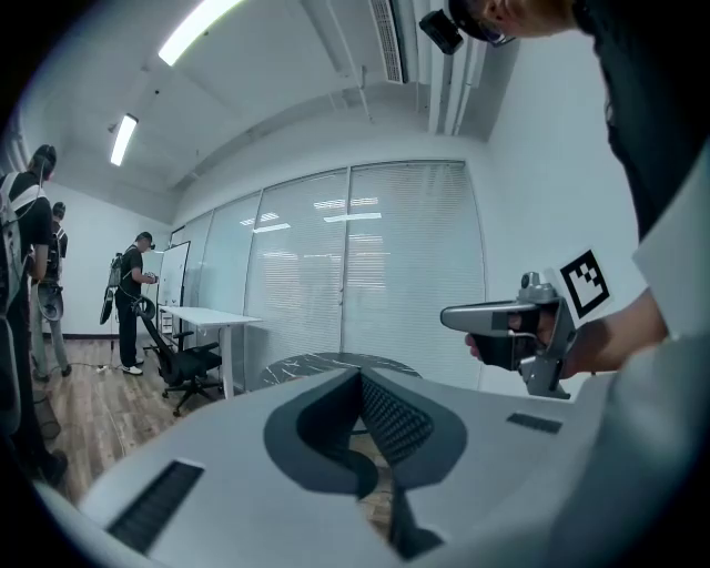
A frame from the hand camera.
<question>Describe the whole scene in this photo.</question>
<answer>This is a room with white walls, a wood-look floor and a row of glass panels with blinds. Several people in dark tops stand on the left near a white desk and an office chair, some of them wearing backpacks. A large gripper fills the foreground, and on the right a person holds a grey handheld device with a black-and-white square marker.</answer>
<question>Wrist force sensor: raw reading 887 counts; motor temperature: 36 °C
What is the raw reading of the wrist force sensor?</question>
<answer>887 counts</answer>
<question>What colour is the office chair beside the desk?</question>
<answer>Black</answer>
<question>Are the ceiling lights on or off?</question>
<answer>The ceiling lights are on.</answer>
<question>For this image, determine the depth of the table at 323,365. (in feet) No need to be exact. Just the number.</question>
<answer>3</answer>
